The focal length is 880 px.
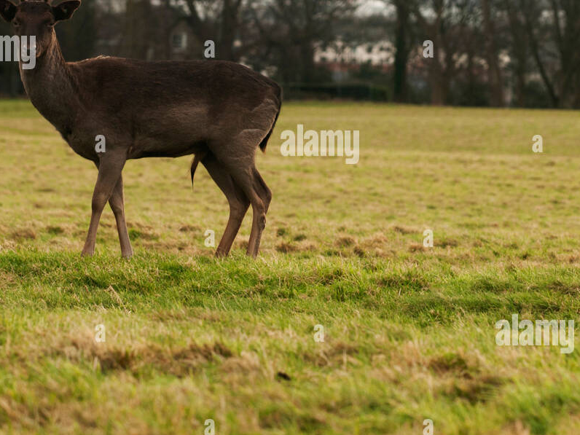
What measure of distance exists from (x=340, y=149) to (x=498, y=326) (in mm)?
25986

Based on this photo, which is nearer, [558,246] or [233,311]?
[233,311]

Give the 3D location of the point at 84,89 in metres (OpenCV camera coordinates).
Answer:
(-2.00, -1.24, 8.60)

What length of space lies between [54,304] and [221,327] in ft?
5.28

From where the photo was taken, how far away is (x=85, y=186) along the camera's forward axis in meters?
19.7

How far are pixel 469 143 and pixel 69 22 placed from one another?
31.1 m

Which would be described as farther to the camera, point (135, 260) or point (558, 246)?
point (558, 246)

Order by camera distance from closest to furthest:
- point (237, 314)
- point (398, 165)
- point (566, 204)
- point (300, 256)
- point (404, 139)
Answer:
point (237, 314) → point (300, 256) → point (566, 204) → point (398, 165) → point (404, 139)

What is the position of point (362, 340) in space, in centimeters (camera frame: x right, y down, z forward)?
(46, 78, 560)

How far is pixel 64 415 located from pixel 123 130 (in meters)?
4.77

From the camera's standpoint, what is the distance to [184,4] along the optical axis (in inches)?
2491

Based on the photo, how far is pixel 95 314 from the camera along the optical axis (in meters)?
6.41

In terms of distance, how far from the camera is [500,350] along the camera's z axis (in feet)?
17.4

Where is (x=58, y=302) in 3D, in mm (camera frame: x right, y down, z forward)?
(-1805, 663, 6969)

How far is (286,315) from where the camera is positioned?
6.61 metres

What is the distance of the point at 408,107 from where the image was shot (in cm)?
5889

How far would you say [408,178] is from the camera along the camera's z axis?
22.9 meters

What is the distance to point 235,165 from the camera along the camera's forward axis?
29.2 feet

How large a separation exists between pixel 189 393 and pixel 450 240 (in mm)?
8173

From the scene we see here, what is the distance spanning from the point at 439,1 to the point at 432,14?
175 cm

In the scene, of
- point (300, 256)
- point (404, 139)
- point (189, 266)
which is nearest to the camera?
point (189, 266)

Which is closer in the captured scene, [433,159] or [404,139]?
[433,159]

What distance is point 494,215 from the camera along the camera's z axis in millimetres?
16859
